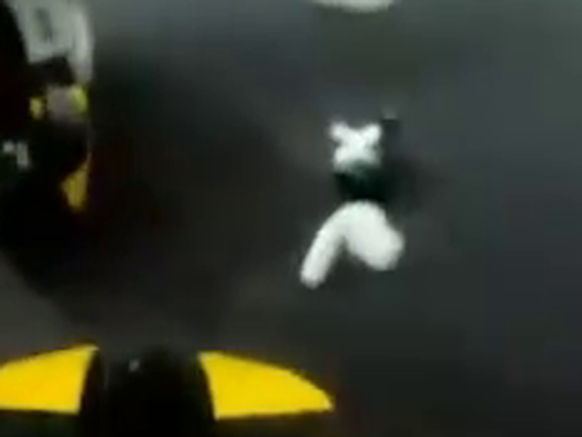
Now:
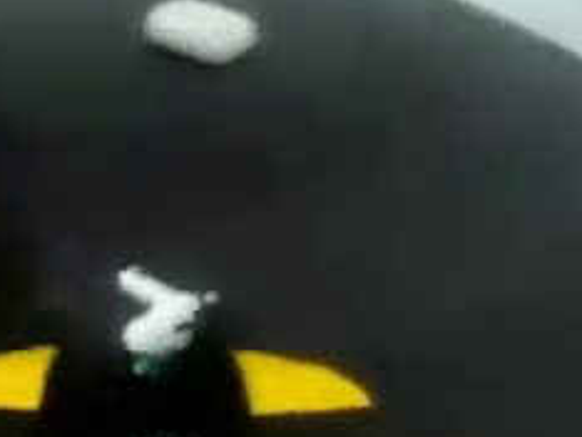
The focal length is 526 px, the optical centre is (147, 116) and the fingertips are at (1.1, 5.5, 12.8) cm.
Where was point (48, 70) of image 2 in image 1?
[237, 29]
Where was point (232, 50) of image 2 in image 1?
[381, 2]
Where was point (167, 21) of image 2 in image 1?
out of view
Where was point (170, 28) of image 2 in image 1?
out of view
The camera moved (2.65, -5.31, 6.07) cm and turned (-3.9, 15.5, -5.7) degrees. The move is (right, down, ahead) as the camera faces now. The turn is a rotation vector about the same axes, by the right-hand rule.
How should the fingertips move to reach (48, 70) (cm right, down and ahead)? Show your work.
Match in image 1: (237, 29)
Lens distortion: small
Corrected for the turn = (237, 29) rotated by (3.9, -15.5, 5.7) degrees = (104, -5)
Disparity in y = -5 - 70 = -75 px
Pixels from centre = -5 - 116 = -121 px
Depth = (focal length * move down - pixels from centre * move ahead) / disparity = (526 * (-5.31) - (-121) * 6.07) / (-75) = (-2793.06 - (-734.47)) / (-75) = -2058.59 / (-75) = 27.4 cm
Right of the camera = (x - centre x) * depth / focal length = (48 - 147) * 27.4 / 526 = -5.2 cm
Down from the camera = (y - centre y) * depth / focal length = (70 - 116) * 27.4 / 526 = -2.4 cm
From the fingertips = (right, down, depth) - fingertips = (-5.2, -2.4, 27.4) - (1.1, 5.5, 12.8) = (-6.3, -7.9, 14.6) cm
Would closing now pinch that exact spot? no
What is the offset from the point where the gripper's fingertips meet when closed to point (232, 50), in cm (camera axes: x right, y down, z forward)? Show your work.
Match in image 1: (381, 2)
Lens distortion: too large to triangulate
Depth by eye: about 28.8 cm
Right of the camera = (x - centre x) * depth / focal length = (232 - 147) * 28.8 / 526 = 4.7 cm
Down from the camera = (y - centre y) * depth / focal length = (50 - 116) * 28.8 / 526 = -3.6 cm
From the fingertips = (right, down, depth) - fingertips = (4.7, -3.6, 28.8) - (1.1, 5.5, 12.8) = (3.6, -9.1, 16.0) cm
Would closing now pinch that exact spot? no
